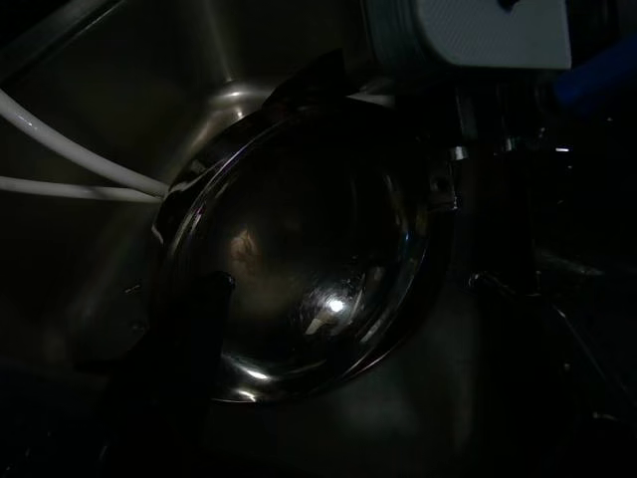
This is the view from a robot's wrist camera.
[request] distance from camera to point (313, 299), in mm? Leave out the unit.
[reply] 165
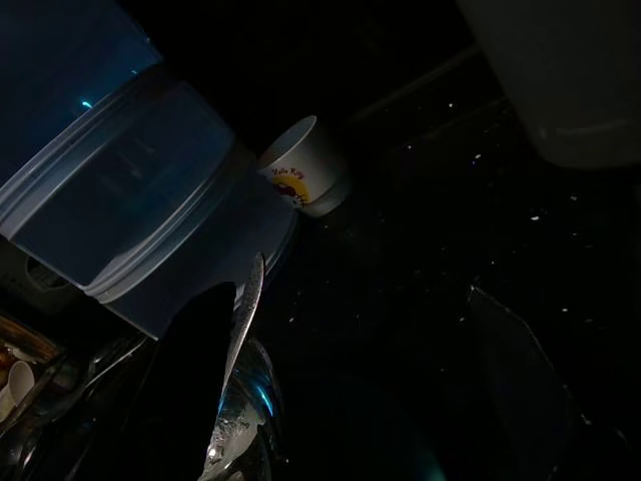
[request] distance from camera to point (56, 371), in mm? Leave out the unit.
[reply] 592
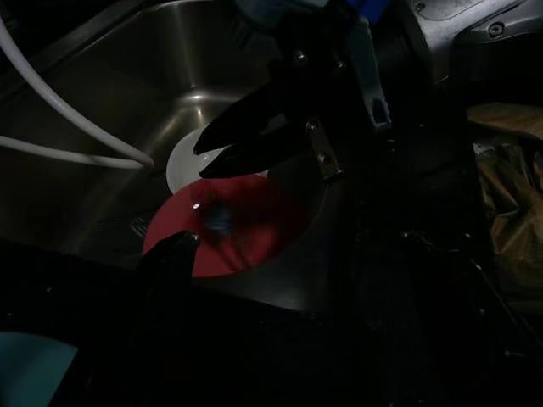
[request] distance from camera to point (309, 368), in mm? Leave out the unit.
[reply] 137
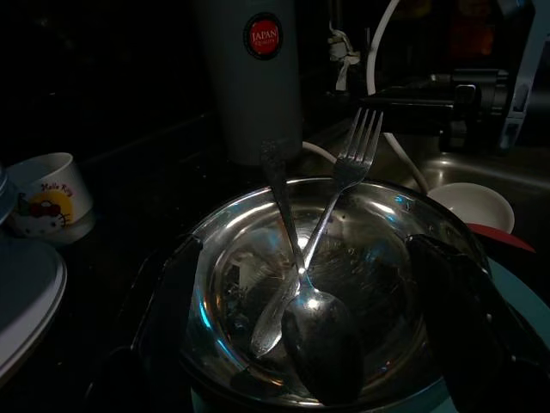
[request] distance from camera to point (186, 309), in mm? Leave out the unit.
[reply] 92
